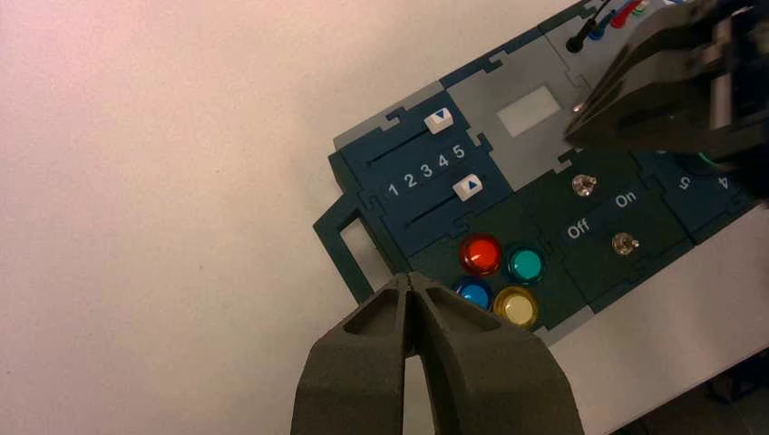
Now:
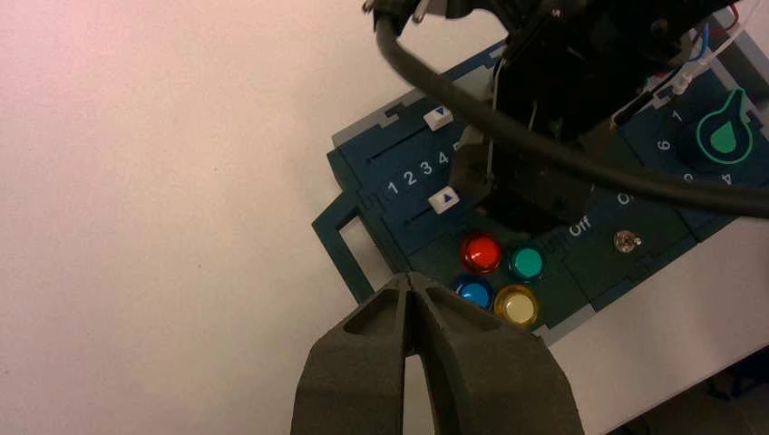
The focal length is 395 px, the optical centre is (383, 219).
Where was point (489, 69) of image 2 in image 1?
[487, 74]
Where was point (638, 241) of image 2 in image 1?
[636, 243]
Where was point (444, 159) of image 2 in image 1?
[444, 161]
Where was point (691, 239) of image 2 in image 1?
[689, 242]
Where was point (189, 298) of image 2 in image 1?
[190, 299]
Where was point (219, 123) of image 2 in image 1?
[221, 126]
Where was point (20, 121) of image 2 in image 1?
[24, 123]
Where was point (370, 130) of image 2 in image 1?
[371, 134]
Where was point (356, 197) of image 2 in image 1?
[357, 198]
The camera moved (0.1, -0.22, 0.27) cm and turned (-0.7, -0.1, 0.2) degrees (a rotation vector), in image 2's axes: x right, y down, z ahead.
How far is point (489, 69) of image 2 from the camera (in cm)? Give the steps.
Match in image 1: (487, 74)
Lens distortion: small
Corrected for the turn = (487, 74) rotated by (0.7, 0.1, -0.2) degrees = (488, 68)
Parallax in x = 488 - 489 = -1 px, too small to triangulate
Estimated depth: about 31.6 cm
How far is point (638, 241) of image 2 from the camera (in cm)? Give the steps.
Match in image 1: (636, 243)
Lens distortion: small
Corrected for the turn = (636, 243) rotated by (0.7, 0.1, -0.2) degrees = (637, 237)
Parallax in y = 237 - 241 = -4 px, too small to triangulate
Estimated depth: about 29.8 cm
